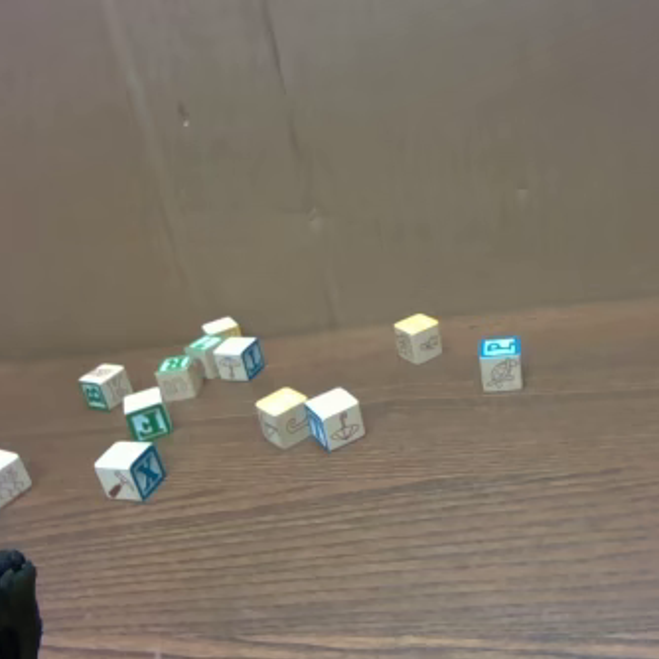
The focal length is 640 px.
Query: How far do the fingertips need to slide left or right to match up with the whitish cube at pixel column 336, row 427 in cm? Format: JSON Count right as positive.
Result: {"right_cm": -3}
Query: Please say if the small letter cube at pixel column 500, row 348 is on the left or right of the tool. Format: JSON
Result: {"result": "right"}
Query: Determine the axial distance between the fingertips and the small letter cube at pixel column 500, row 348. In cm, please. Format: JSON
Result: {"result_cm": 37}
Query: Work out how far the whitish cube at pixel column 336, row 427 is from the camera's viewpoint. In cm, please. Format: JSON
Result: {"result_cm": 45}
